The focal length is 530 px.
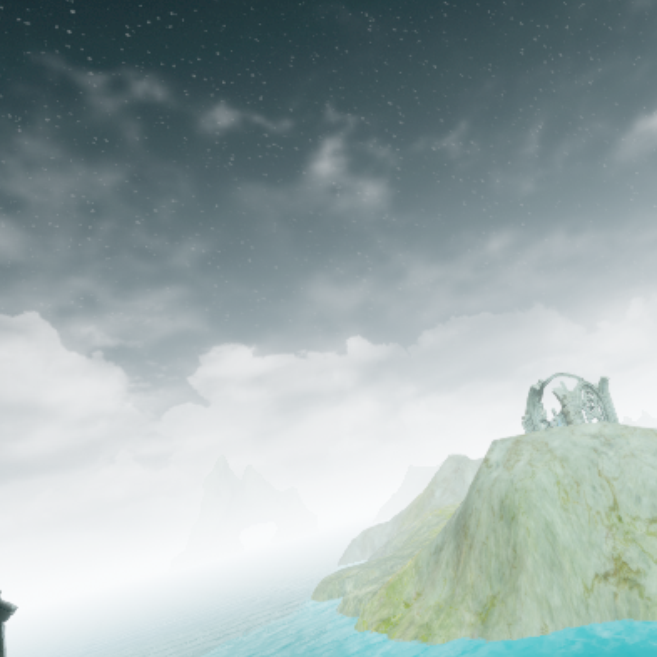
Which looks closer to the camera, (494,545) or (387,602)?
(494,545)

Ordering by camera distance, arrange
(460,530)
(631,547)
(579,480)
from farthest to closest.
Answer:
(460,530) → (579,480) → (631,547)

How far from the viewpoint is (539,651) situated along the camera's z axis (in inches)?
812

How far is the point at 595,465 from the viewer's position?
24057 mm

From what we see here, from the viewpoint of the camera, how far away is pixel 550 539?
891 inches

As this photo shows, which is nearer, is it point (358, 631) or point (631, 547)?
point (631, 547)

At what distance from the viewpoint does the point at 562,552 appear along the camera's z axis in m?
22.1

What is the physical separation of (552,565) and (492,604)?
3.68 metres

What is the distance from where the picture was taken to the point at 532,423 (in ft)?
180

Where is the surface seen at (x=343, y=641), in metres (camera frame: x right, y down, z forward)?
(1.21, 22.36, 36.39)

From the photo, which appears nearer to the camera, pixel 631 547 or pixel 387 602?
pixel 631 547

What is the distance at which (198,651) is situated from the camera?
262 feet

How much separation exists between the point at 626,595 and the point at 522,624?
464cm

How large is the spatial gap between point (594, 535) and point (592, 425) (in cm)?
672

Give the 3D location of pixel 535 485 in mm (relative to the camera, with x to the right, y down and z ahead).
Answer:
(10196, 7821, 24372)

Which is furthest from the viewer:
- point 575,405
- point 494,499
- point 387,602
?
point 575,405

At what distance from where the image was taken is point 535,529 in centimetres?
2316

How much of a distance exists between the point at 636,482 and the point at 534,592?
702cm

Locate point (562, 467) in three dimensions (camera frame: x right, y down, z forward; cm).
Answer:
(1165, 701, 2456)

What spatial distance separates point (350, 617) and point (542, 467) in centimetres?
2088

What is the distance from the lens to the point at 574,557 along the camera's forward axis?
2185cm

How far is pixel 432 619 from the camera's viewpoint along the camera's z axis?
26397mm

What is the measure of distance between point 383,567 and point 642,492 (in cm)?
3147
